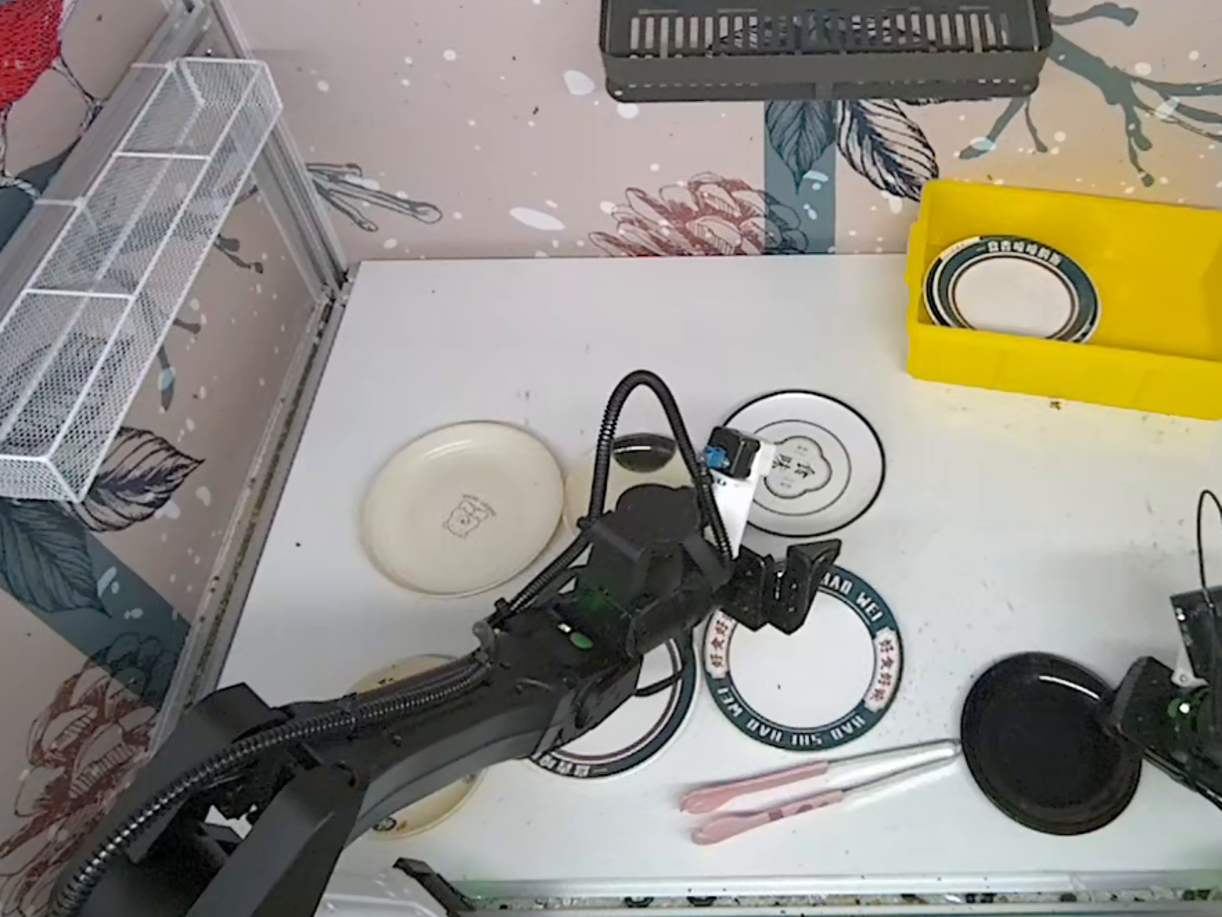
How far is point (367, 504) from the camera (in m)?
1.011
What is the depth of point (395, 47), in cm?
107.7
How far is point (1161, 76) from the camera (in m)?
1.112
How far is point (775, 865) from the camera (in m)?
0.807
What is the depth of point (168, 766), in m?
0.451
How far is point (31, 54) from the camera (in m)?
0.806
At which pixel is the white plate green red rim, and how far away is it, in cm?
(1010, 287), 120.6 cm
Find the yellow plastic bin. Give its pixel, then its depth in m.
(1183, 327), 1.175 m
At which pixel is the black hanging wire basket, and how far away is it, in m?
(679, 24), 0.978 m
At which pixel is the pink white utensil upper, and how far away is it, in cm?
(694, 798), 82.0 cm
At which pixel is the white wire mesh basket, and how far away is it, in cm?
(86, 287), 79.0 cm
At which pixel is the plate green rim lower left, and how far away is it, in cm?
(628, 733), 86.1 cm
